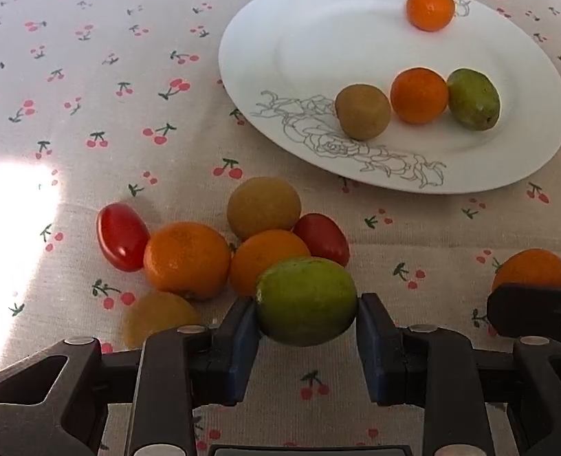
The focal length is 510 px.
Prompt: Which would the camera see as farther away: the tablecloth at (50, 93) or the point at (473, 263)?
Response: The tablecloth at (50, 93)

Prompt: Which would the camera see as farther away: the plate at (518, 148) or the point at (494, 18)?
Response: The point at (494, 18)

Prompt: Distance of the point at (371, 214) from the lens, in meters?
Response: 0.229m

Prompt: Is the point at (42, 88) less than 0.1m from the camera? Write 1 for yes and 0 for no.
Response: 0

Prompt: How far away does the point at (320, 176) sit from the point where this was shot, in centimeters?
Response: 24.1cm

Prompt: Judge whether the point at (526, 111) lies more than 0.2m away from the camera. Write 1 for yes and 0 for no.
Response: 1

